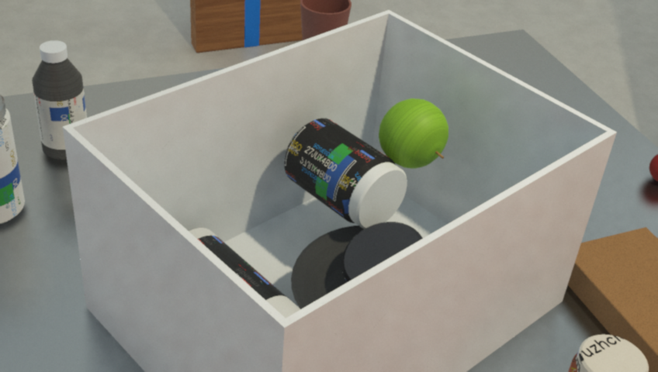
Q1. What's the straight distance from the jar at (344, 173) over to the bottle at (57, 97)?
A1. 37.9 centimetres

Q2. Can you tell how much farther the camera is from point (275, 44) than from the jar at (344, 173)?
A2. 198.0 centimetres

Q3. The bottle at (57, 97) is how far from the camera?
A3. 104.2 centimetres

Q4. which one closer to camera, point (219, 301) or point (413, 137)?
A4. point (219, 301)

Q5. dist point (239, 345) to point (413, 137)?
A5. 31.8 centimetres

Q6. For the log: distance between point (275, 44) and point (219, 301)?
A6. 227.4 centimetres

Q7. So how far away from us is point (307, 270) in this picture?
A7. 88.9 centimetres

